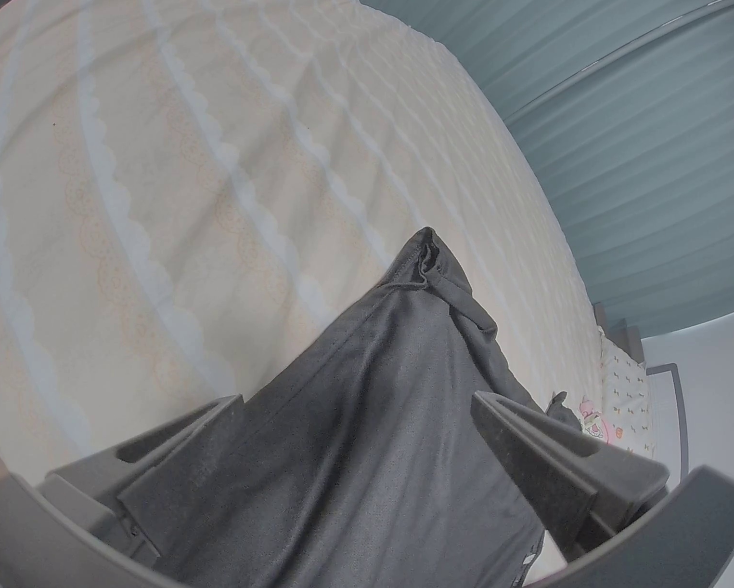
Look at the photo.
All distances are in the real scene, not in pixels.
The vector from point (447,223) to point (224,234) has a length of 243 mm.
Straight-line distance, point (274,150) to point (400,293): 150 mm.
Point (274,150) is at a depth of 165 mm.
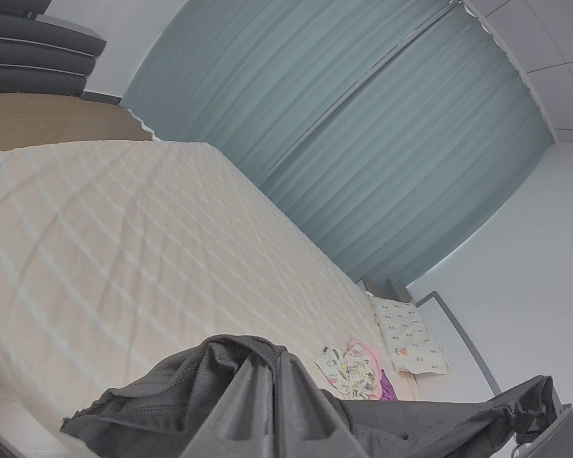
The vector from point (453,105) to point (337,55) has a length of 1007 mm.
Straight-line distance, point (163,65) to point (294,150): 1512 mm.
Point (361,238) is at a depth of 1861 mm.
